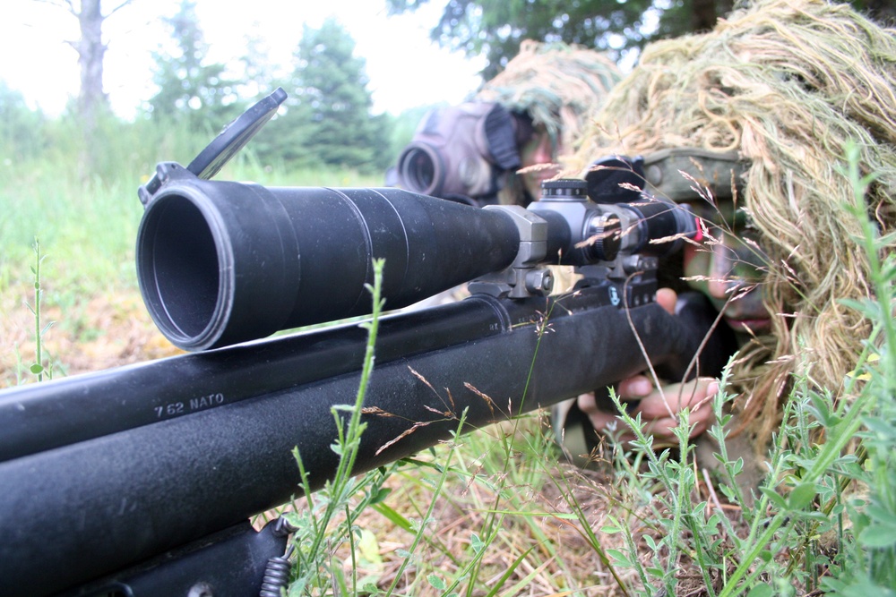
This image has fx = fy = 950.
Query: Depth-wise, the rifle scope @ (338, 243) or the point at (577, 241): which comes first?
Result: I'd say the rifle scope @ (338, 243).
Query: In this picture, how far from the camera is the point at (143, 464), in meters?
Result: The point at (143, 464) sits about 0.360 m away.
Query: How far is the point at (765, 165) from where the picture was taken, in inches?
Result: It's roughly 21.4 in from the lens.
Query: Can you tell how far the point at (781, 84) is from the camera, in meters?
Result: Estimated at 0.558 m.
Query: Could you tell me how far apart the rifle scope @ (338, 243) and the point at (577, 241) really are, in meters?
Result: Around 0.168 m.
